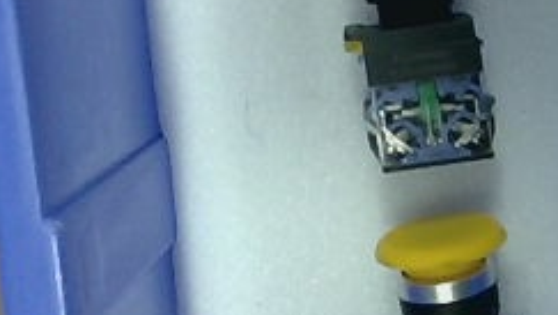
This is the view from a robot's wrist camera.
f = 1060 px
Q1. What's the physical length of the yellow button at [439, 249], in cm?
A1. It comes to about 3.7 cm.

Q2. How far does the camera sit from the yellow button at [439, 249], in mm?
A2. 301 mm from the camera.

